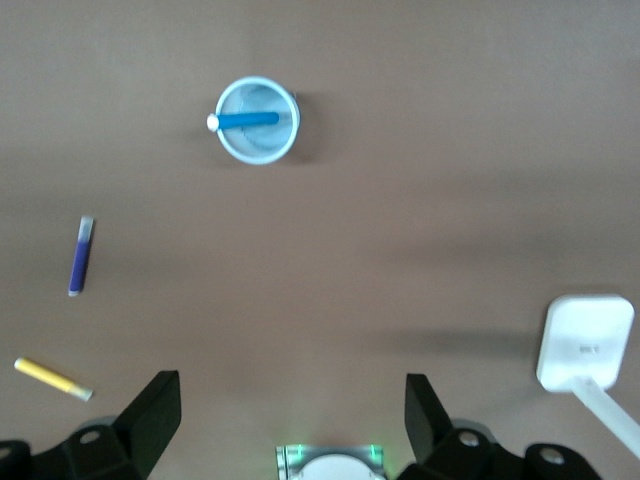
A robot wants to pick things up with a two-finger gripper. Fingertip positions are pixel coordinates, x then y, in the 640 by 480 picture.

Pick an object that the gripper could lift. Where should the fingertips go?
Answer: [[208, 109], [251, 135]]

